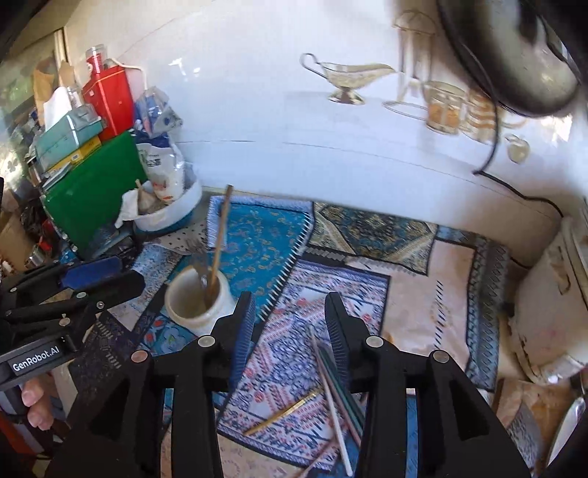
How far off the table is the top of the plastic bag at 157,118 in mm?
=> It reaches 321 millimeters.
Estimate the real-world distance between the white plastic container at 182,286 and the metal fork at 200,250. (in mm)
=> They're about 162 millimeters apart.
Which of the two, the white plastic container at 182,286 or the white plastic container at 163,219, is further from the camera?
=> That's the white plastic container at 163,219.
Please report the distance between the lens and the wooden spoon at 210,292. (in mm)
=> Its depth is about 293 millimeters.
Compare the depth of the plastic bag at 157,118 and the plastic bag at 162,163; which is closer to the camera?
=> The plastic bag at 157,118 is the nearer one.
